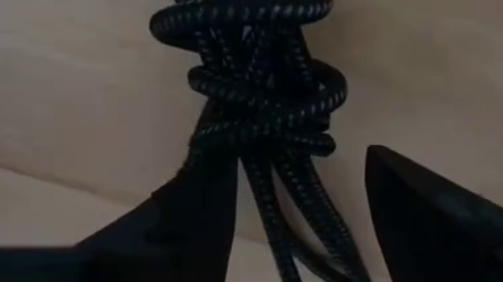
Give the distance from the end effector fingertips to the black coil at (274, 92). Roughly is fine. 2cm.
